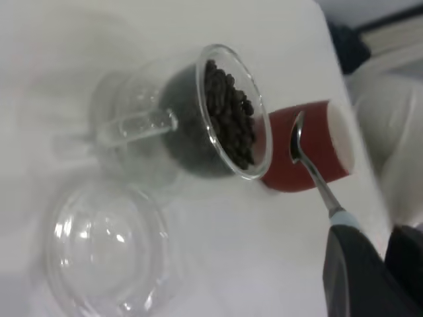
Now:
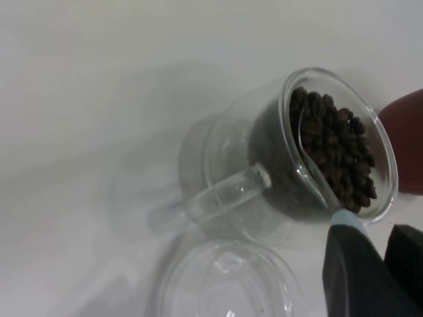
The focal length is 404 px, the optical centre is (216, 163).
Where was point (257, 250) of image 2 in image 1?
[146, 197]
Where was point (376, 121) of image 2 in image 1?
[263, 108]
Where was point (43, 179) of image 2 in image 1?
out of view
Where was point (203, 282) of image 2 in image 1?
[95, 212]
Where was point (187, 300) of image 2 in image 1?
[78, 224]
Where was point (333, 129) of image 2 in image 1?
[231, 103]
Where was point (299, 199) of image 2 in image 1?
[197, 148]
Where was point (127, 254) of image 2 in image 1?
[29, 169]
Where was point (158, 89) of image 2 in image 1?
[81, 31]
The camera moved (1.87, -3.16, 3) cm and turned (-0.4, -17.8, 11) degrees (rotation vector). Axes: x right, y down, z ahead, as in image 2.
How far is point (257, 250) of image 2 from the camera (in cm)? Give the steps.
In image 1: (146, 197)
Lens distortion: small
Without the rotation = (146, 197) rotated by (0.4, 17.8, -11) degrees = (279, 195)
Parallax in y = 195 - 250 = -55 px
Pixels from centre = 195 - 163 = 32 px
Depth = (focal length · move down - pixels from centre · move ahead) / parallax = (404 · (-3.16) - 32 · 3) / (-55) = (-1276.64 - 96) / (-55) = -1372.64 / (-55) = 25.0 cm
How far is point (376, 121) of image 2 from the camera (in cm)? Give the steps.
In image 1: (263, 108)
Lens distortion: small
Without the rotation = (263, 108) rotated by (0.4, 17.8, -11) degrees = (386, 79)
Parallax in y = 79 - 121 = -42 px
Pixels from centre = 79 - 163 = -84 px
Depth = (focal length · move down - pixels from centre · move ahead) / parallax = (404 · (-3.16) - (-84) · 3) / (-42) = (-1276.64 - (-252)) / (-42) = -1024.64 / (-42) = 24.4 cm
